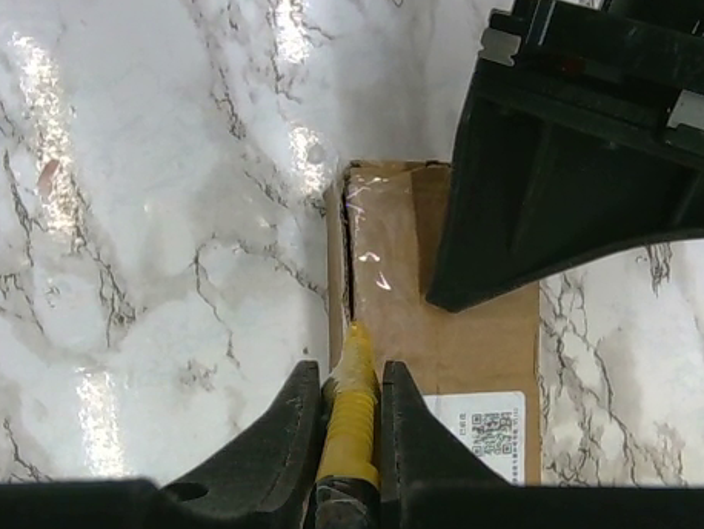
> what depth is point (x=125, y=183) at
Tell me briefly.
Looks like 26.7 centimetres.
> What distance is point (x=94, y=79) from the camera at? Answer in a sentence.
I'd say 26.4 centimetres.
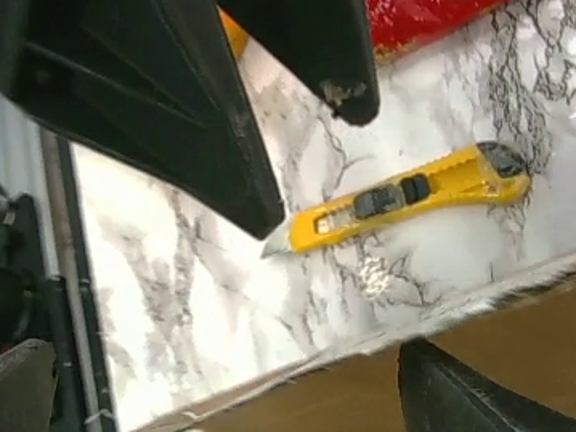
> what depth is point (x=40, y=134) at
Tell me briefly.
Looks like 55.1 centimetres.
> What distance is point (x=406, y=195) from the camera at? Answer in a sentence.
I'd say 32.4 centimetres.
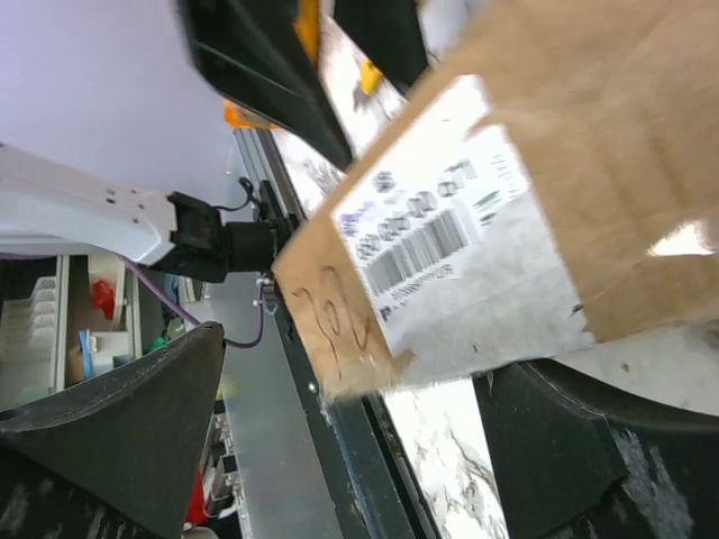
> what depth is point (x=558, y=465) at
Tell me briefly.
Looks like 8.1 centimetres.
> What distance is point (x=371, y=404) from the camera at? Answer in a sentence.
I'd say 39.5 centimetres.
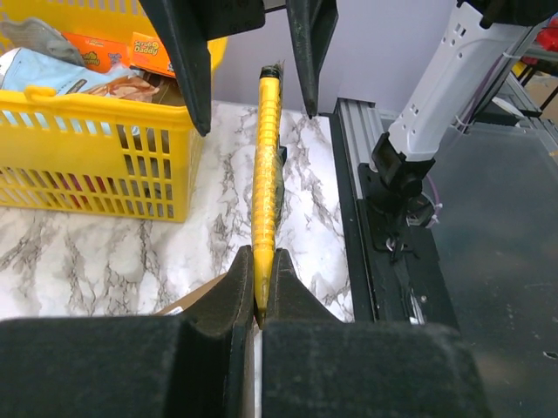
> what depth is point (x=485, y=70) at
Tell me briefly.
Looks like 38.1 centimetres.
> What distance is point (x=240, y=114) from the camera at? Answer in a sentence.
I'd say 72.9 centimetres.
